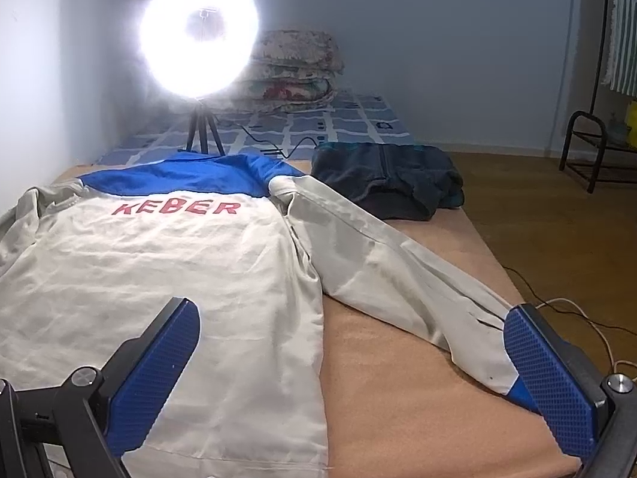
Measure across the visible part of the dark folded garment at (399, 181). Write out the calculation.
True size ≈ 25.6 cm
Endpoints: (316, 179), (463, 184)
Size in pixels = √((463 - 316)² + (184 - 179)²) = 147 px
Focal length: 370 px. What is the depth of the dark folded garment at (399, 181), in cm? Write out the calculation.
Depth = focal length × true size / size in pixels = 370 × 25.6 / 147 = 64.4 cm
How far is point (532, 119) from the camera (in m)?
1.856
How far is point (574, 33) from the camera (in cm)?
163.7
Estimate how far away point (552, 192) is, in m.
1.462
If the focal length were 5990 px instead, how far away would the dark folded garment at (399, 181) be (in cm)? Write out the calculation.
Depth = focal length × true size / size in pixels = 5990 × 25.6 / 147 = 1043.2 cm
